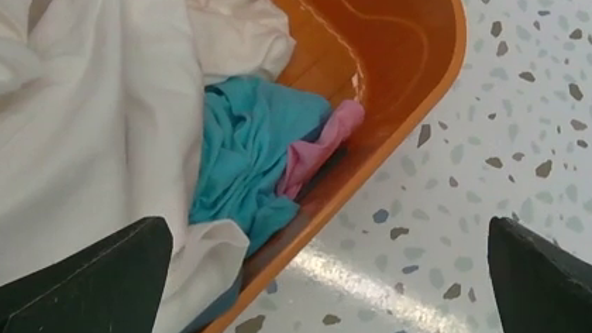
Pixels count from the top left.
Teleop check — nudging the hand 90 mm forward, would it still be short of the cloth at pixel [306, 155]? yes
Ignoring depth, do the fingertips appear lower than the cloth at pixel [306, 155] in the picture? yes
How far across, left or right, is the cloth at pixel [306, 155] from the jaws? 25 mm left
